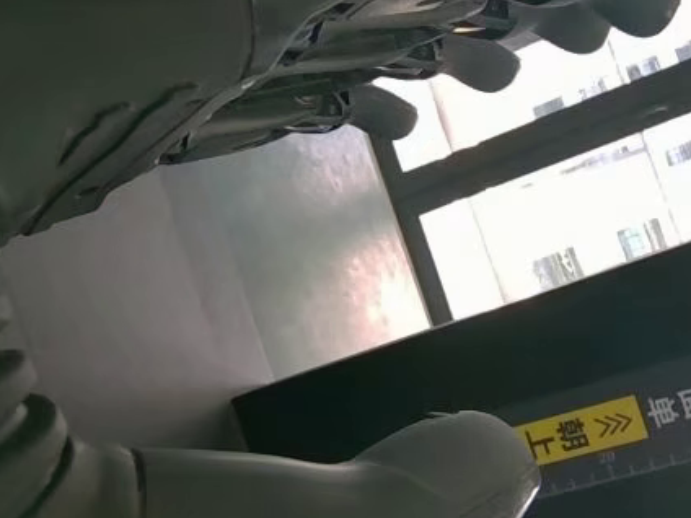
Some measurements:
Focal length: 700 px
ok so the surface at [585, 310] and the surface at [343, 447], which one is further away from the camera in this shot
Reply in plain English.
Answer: Depth comparison of the surface at [585, 310] and the surface at [343, 447]: the farther is the surface at [343, 447].
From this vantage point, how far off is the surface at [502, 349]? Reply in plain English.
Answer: The range from the camera to the surface at [502, 349] is 0.313 metres.
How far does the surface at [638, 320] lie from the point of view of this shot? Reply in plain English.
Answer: The camera is separated from the surface at [638, 320] by 0.284 metres.
